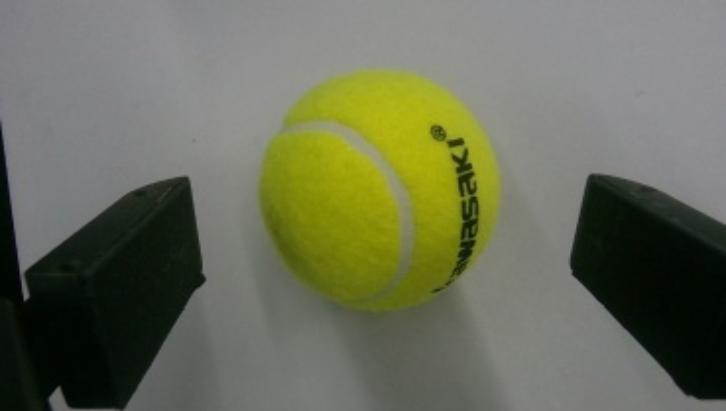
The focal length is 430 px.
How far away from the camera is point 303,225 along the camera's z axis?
0.100 m

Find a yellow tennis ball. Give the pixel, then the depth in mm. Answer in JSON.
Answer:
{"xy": [382, 191], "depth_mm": 94}

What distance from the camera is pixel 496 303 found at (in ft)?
0.491

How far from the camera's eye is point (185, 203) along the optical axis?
89mm

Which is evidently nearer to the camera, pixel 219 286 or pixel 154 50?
pixel 219 286

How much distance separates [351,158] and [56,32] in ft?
0.560

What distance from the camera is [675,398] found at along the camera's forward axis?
5.55 inches

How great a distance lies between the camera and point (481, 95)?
18.0 centimetres

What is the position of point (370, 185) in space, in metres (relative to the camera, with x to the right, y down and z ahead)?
(0.002, -0.004, 0.095)

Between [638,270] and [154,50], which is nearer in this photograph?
[638,270]

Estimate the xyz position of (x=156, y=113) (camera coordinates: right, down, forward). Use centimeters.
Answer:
(-8.4, -3.7, 17.1)

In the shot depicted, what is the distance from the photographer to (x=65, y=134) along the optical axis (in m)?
0.166

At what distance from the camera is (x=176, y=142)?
167 millimetres

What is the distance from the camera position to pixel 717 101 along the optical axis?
0.184 meters

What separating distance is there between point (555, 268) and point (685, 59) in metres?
0.120

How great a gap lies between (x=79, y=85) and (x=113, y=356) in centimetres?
15.2

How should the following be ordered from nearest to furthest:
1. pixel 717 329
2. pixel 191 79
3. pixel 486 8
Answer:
pixel 717 329
pixel 191 79
pixel 486 8

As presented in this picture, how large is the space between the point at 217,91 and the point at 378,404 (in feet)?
0.441
